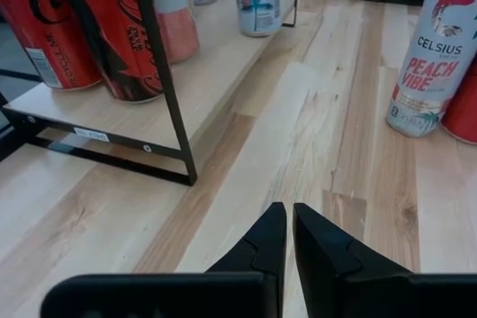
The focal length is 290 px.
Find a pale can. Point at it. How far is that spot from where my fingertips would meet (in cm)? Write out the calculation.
Where the fingertips would meet: at (288, 216), depth: about 11.0 cm
Pale can: at (455, 21), depth: about 23.4 cm
Forward = object depth - fingertip depth = 23.4 - 11.0 = 12.4 cm
Right of the fingertips: about 14.7 cm
Down from the fingertips: about -13.6 cm
Straight-line distance = sqrt(forward^2 + right^2 + down^2) = sqrt(12.4^2 + 14.7^2 + (-13.6)^2) = 23.6 cm
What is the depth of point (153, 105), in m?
0.284
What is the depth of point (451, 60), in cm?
25.5
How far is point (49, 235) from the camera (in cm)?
23.8
